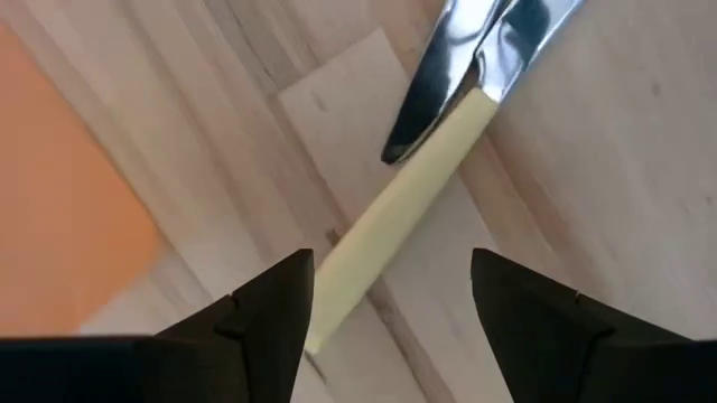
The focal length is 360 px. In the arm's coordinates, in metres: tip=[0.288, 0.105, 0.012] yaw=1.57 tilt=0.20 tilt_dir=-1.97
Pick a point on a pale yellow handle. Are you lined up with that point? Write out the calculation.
Pale yellow handle: pixel (356, 261)
Going straight down, the gripper lands at: (400, 244)
Error right in the image ≈ -0.015 m
Error up in the image ≈ -0.006 m
Image right, in the arm's axes = (cos(yaw), sin(yaw)) = (cos(1.57), sin(1.57)) = (0.001, 1.000)
Image up, in the arm's axes = (-sin(yaw), cos(yaw)) = (-1.000, 0.001)
Move = error right × image right + error up × image up = -0.015 × (0.001, 1.000) + (-0.006) × (-1.000, 0.001) = (0.006, -0.015) m
Target = tip + move = (0.288, 0.105) + (0.006, -0.015) = (0.294, 0.090) m
Distance to move = √(0.006² + (-0.015)²) = 0.016 m
Lined up (within 0.02 m)? 0.016 < 0.02, so yes
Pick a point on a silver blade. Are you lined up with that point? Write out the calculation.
Silver blade: pixel (446, 43)
Going straight down, the gripper lands at: (400, 244)
Error right in the image ≈ 0.012 m
Error up in the image ≈ 0.066 m
Image right, in the arm's axes = (cos(yaw), sin(yaw)) = (cos(1.57), sin(1.57)) = (0.001, 1.000)
Image up, in the arm's axes = (-sin(yaw), cos(yaw)) = (-1.000, 0.001)
Move = error right × image right + error up × image up = 0.012 × (0.001, 1.000) + 0.066 × (-1.000, 0.001) = (-0.066, 0.012) m
Target = tip + move = (0.288, 0.105) + (-0.066, 0.012) = (0.222, 0.117) m
Distance to move = √((-0.066)² + 0.012²) = 0.067 m
Lined up (within 0.02 m)? 0.067 ≥ 0.02, so no
